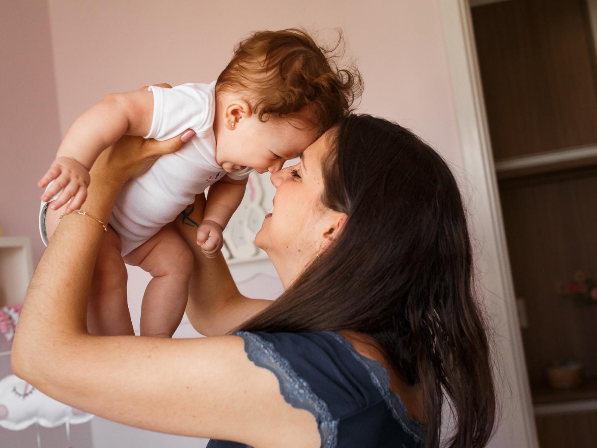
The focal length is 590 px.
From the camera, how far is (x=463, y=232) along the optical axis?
94 centimetres

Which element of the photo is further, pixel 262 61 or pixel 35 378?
pixel 262 61

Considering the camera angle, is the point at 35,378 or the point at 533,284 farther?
the point at 533,284

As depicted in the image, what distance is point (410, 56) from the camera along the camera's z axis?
7.63 ft

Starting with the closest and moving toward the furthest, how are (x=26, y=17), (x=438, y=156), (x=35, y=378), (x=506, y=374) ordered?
(x=35, y=378)
(x=438, y=156)
(x=506, y=374)
(x=26, y=17)

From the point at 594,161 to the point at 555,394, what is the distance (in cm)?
107

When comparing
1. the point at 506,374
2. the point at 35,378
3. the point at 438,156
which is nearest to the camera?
the point at 35,378

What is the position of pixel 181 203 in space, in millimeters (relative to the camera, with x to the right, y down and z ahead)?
(-220, -38, 1110)

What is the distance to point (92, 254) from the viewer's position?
2.93ft

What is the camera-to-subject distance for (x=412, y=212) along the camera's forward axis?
0.88 metres

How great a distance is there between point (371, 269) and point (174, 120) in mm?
431

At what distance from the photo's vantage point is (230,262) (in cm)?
245

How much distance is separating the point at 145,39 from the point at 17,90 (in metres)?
0.61

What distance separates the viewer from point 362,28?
7.82 feet

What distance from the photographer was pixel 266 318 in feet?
2.77

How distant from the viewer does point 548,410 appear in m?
2.65

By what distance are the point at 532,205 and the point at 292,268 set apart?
237 cm

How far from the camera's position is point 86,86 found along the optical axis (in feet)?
9.06

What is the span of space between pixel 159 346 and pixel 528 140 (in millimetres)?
2579

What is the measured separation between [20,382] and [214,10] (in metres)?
1.70

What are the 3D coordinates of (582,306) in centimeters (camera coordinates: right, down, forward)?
(140, 41, 296)

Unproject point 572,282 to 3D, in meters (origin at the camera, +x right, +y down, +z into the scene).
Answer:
(1.36, 0.29, 2.96)

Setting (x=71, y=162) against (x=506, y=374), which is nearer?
(x=71, y=162)
